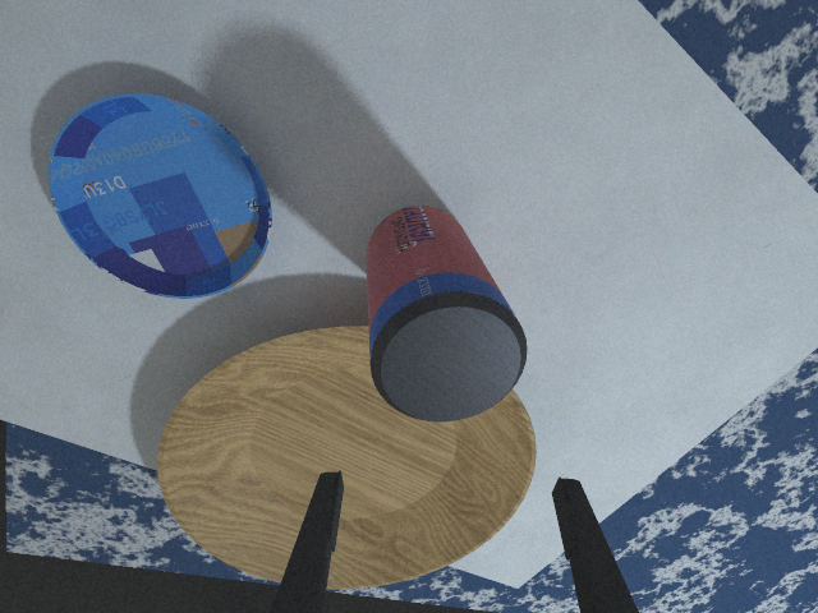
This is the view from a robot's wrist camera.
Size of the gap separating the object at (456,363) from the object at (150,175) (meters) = 0.06
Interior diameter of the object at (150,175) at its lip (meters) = 0.11
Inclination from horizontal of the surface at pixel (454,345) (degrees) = 0
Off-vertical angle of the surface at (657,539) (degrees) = 90
